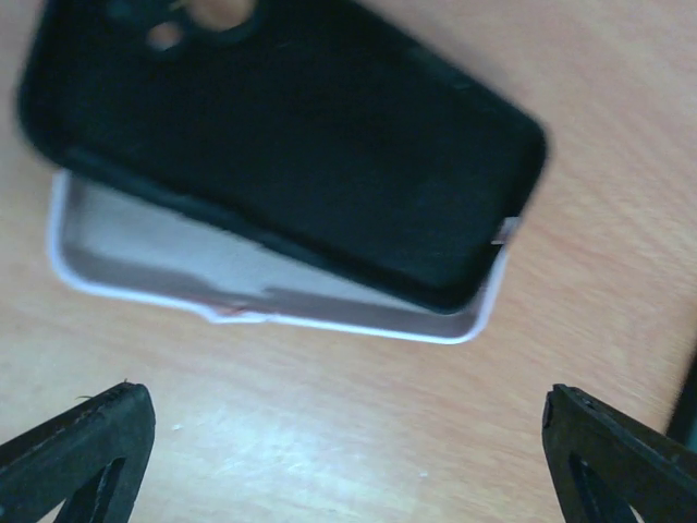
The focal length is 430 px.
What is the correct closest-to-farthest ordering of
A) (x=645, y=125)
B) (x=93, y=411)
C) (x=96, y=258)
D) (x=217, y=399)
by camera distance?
1. (x=93, y=411)
2. (x=96, y=258)
3. (x=217, y=399)
4. (x=645, y=125)

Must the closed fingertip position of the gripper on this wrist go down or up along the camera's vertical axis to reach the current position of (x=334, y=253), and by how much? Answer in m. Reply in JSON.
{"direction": "up", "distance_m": 0.035}

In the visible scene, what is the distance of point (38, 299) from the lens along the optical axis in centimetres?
13.4

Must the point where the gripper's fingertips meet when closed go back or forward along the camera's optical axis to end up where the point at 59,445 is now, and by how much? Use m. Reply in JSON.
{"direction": "back", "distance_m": 0.029}

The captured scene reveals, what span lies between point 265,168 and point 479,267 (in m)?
0.086

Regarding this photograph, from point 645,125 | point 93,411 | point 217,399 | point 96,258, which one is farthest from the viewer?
point 645,125

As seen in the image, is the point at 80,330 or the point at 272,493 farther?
the point at 272,493

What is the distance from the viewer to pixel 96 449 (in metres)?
0.074

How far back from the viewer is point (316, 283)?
154 millimetres

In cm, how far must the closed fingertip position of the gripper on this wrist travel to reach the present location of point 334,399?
7.7

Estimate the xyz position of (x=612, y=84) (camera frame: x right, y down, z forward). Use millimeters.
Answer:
(111, -72, 176)

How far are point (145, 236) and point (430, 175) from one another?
9.5 centimetres

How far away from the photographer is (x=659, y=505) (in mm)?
60

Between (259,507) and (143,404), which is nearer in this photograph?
(143,404)

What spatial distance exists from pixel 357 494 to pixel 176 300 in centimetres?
11.4

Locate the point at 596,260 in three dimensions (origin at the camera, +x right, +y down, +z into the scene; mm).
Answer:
(114, 1, 191)

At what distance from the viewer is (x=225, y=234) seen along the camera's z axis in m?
0.141

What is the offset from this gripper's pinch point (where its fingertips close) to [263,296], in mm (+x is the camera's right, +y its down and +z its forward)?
(-29, -20, 55)

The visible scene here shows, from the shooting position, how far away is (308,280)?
15.3 centimetres

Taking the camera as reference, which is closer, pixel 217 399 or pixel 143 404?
pixel 143 404

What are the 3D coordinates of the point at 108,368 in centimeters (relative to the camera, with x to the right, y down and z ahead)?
(-8.0, 3.7, 14.3)

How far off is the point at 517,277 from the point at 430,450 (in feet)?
0.278

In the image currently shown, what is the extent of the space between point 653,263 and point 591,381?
0.210ft

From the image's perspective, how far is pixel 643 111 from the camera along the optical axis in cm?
18.3

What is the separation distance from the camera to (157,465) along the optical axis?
155 millimetres

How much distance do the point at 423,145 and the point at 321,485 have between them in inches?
5.53

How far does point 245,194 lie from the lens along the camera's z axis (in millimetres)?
130
